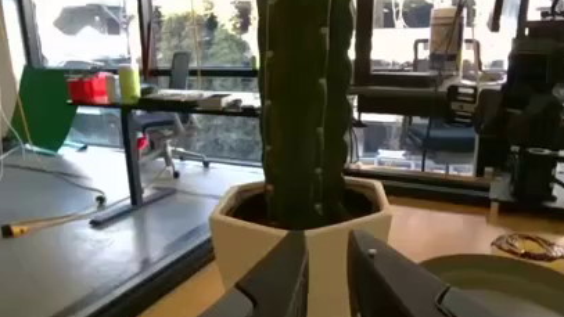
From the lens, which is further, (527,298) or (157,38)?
(157,38)

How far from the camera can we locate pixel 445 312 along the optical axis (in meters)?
0.063

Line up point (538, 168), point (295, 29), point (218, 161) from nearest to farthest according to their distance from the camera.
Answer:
1. point (295, 29)
2. point (538, 168)
3. point (218, 161)

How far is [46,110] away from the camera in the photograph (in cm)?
301.0

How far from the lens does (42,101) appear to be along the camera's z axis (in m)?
3.025

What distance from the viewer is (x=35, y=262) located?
2.176 metres

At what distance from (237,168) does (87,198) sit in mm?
1096

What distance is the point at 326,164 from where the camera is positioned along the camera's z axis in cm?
31.4

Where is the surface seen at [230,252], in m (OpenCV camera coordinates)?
(-0.037, 0.068, 0.322)

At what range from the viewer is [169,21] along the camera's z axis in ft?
11.314

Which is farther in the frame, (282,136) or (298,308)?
(282,136)

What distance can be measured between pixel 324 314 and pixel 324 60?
176 millimetres

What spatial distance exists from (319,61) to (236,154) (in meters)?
3.096

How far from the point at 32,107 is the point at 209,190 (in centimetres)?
133.8

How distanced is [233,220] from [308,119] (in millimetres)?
87

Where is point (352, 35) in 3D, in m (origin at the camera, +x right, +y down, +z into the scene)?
(0.048, -0.084, 0.306)

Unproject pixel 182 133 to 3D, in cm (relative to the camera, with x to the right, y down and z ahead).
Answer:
(-75.3, -18.7, 341.5)

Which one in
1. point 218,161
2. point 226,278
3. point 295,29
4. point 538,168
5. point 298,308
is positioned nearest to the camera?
point 298,308

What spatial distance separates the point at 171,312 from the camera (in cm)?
44.3

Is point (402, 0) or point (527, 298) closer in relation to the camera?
point (527, 298)

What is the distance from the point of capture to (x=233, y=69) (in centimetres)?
332.7

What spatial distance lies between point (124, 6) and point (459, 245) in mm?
3600

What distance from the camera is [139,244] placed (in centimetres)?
234.0
